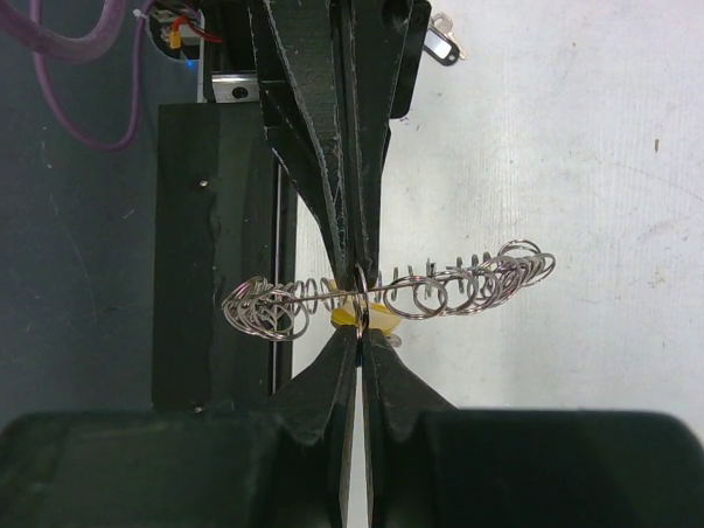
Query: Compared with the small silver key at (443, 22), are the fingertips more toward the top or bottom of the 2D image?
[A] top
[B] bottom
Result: B
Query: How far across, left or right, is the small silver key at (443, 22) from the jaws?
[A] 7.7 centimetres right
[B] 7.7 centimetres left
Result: A
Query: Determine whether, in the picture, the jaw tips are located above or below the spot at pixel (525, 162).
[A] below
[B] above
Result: A
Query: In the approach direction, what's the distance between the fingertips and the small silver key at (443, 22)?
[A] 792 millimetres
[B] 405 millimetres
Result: B
